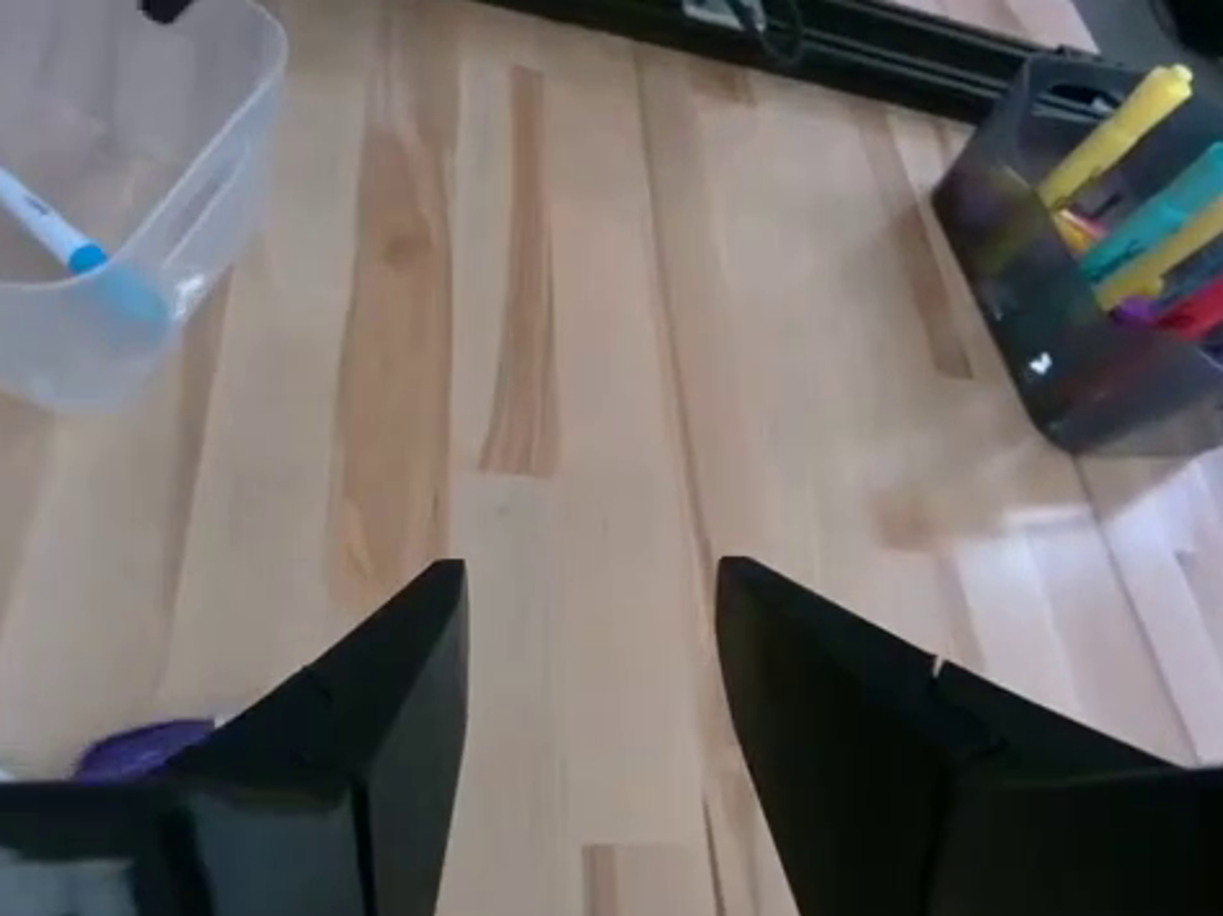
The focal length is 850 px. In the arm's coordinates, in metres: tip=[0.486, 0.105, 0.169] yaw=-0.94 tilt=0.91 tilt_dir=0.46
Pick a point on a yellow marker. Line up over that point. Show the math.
Yellow marker: pixel (1159, 94)
Where the gripper would land: (440, 809)
Offset right in the picture ≈ 0.284 m
Offset up in the picture ≈ 0.283 m
Picture right, in the arm's axes = (cos(yaw), sin(yaw)) = (cos(-0.94), sin(-0.94)) = (0.590, -0.808)
Picture up, in the arm's axes = (-sin(yaw), cos(yaw)) = (0.808, 0.590)
Move = offset right × picture right + offset up × picture up = 0.284 × (0.590, -0.808) + 0.283 × (0.808, 0.590) = (0.396, -0.063) m
Goal = tip + move = (0.486, 0.105) + (0.396, -0.063) = (0.882, 0.042) m
Length of the move = √(0.396² + (-0.063)²) = 0.401 m
Already lined up (within 0.02 m)? 0.401 ≥ 0.02, so no
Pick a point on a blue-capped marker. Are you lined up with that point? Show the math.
Blue-capped marker: pixel (1216, 172)
Where the gripper would land: (440, 809)
Offset right in the picture ≈ 0.288 m
Offset up in the picture ≈ 0.234 m
Picture right, in the arm's axes = (cos(yaw), sin(yaw)) = (cos(-0.94), sin(-0.94)) = (0.590, -0.808)
Picture up, in the arm's axes = (-sin(yaw), cos(yaw)) = (0.808, 0.590)
Move = offset right × picture right + offset up × picture up = 0.288 × (0.590, -0.808) + 0.234 × (0.808, 0.590) = (0.359, -0.095) m
Goal = tip + move = (0.486, 0.105) + (0.359, -0.095) = (0.845, 0.010) m
Length of the move = √(0.359² + (-0.095)²) = 0.371 m
Lined up (within 0.02 m)? 0.371 ≥ 0.02, so no
